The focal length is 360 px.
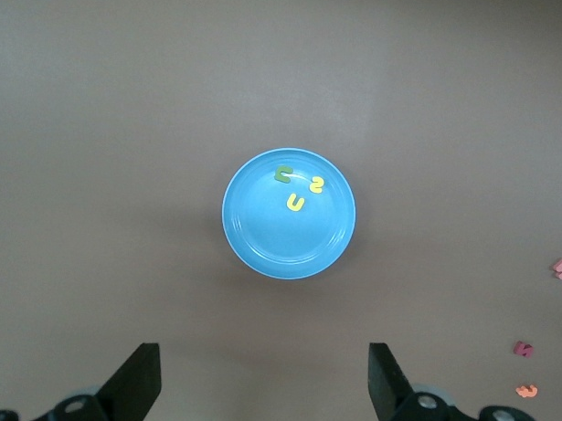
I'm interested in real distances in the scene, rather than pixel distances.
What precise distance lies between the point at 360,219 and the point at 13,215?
54.6 cm

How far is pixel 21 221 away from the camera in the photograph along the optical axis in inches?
22.13

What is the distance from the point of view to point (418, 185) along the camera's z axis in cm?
54.0

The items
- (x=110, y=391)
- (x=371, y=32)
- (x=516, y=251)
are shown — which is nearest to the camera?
(x=110, y=391)

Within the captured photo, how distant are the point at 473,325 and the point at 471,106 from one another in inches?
13.84

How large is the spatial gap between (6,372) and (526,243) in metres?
0.887

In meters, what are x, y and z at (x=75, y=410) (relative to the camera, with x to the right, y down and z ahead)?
(-0.059, 0.057, 0.101)

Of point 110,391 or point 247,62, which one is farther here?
point 247,62

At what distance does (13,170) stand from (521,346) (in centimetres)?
86.2

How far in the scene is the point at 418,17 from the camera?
0.504 m

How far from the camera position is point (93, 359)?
59.6cm

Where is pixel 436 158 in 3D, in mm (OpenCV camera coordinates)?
(236, -79, 533)

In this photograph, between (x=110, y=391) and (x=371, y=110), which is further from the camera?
(x=371, y=110)

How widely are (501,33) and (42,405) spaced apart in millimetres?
946

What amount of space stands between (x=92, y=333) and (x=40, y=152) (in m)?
0.302

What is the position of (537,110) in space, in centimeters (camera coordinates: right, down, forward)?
(38.3, -14.9, 51.9)

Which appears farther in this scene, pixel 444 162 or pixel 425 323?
pixel 425 323

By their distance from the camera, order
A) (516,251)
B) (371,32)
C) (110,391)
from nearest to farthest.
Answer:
1. (110,391)
2. (371,32)
3. (516,251)

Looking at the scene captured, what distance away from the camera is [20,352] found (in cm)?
59.7

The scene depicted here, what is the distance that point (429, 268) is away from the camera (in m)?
0.559

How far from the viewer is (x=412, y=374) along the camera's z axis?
1.931 ft

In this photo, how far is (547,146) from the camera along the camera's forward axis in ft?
1.728

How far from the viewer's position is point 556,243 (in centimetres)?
54.9
